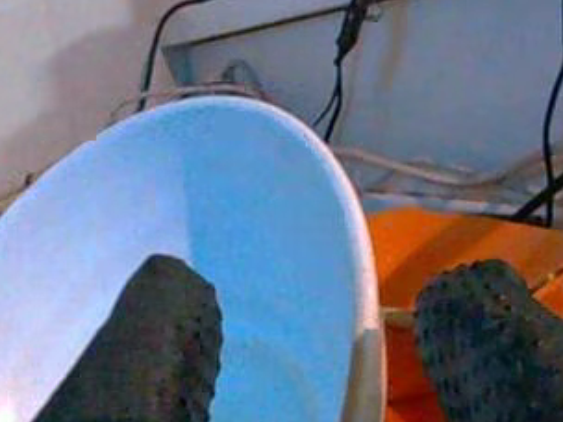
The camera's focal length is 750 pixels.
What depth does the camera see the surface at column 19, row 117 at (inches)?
31.3
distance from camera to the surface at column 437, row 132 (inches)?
22.8
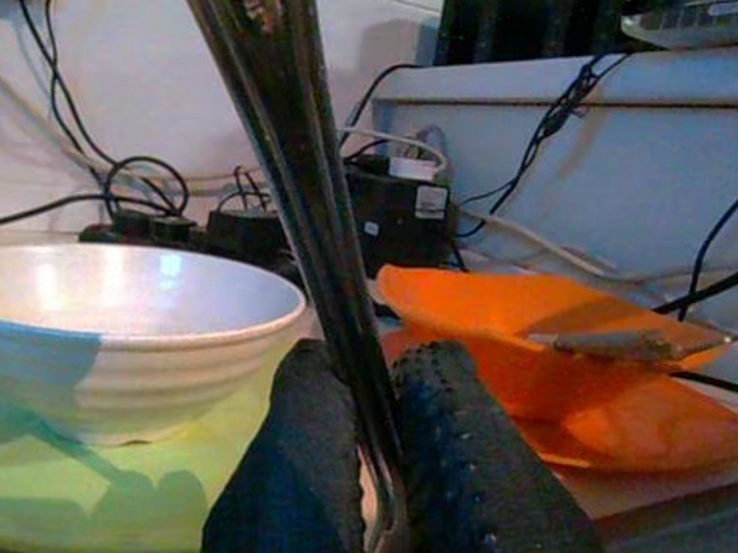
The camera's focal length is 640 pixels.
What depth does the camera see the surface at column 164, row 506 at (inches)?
8.8
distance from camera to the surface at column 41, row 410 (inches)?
9.1
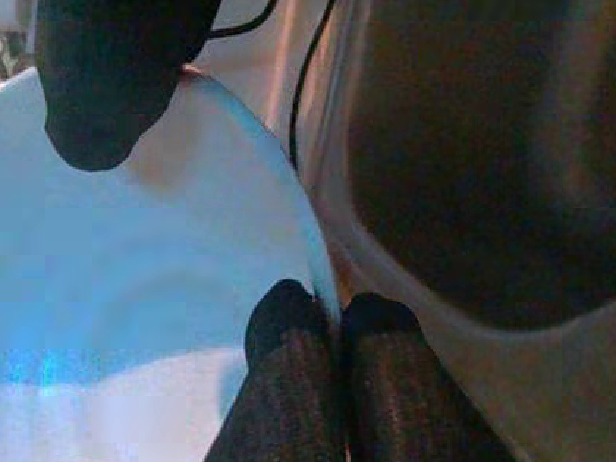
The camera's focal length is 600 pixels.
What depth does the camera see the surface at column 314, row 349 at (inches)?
3.0
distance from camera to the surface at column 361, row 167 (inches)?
16.6
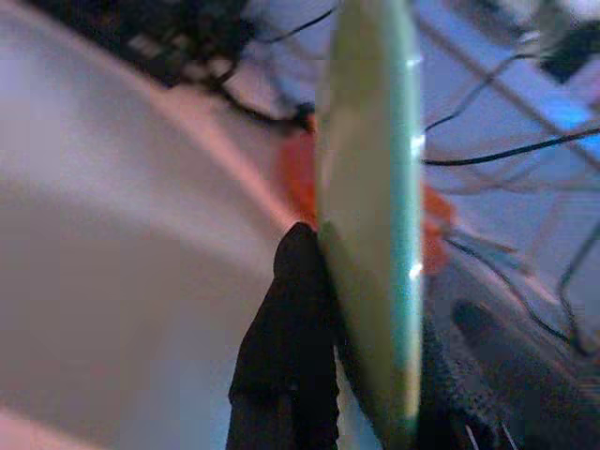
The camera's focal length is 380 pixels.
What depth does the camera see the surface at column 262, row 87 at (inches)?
19.4
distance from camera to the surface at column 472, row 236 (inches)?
21.8
